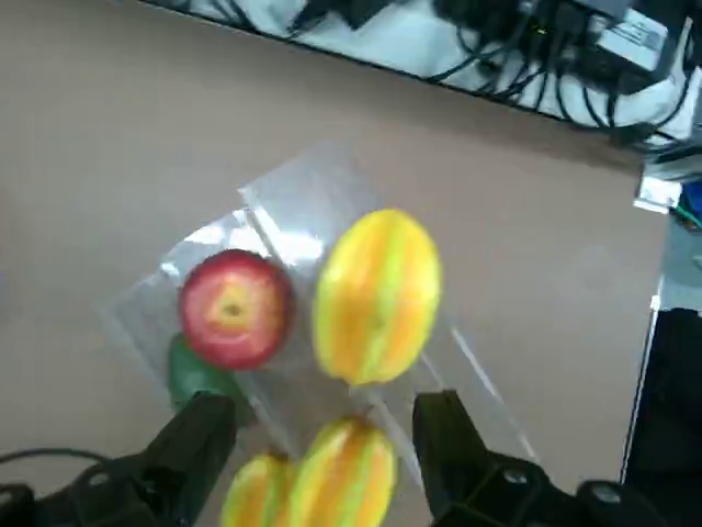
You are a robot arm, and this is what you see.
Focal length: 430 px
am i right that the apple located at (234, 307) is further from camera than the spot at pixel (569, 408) Nope
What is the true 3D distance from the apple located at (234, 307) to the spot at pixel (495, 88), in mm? Roughly 366 mm
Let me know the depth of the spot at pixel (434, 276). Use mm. Roughly 238 mm
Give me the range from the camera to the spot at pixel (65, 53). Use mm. Roughly 390 mm
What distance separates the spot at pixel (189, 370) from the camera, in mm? Roughly 334 mm
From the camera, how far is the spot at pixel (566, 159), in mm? Roughly 476 mm
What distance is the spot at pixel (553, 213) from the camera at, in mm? Roughly 474 mm
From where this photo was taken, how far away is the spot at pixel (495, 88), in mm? Roughly 452 mm
